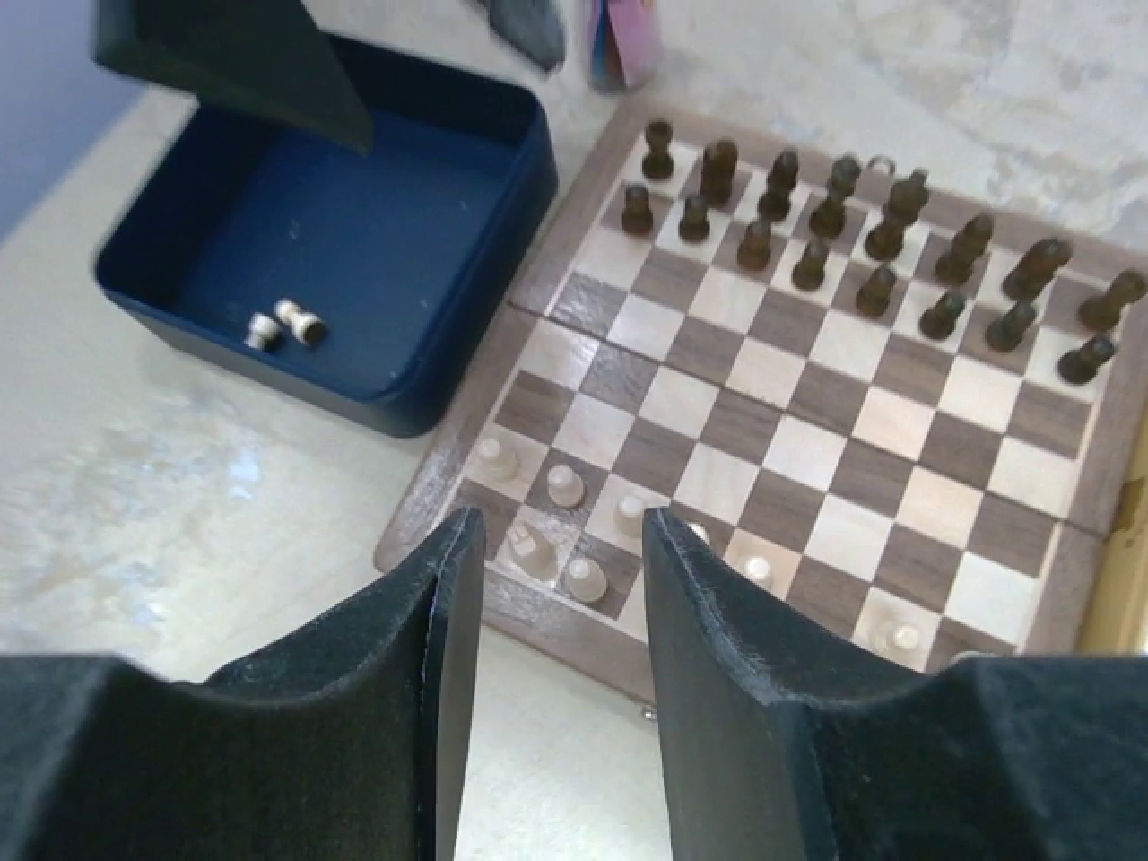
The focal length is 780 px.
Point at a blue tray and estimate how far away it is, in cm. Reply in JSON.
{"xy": [384, 234], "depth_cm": 44.0}
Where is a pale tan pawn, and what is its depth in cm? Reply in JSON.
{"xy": [585, 578], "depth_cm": 34.0}
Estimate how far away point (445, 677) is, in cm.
9.7
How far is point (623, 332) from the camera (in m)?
0.379
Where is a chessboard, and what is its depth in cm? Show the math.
Pixel: (721, 375)
Endpoints: (491, 327), (1098, 554)
Size in pixels = √((1098 - 491)² + (554 - 327)²) = 648 px
Real size ≈ 28.8 cm
Distance from the camera = focal length × real size / size in pixels = 780 × 28.8 / 648 = 34.7 cm
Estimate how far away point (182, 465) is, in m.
0.411
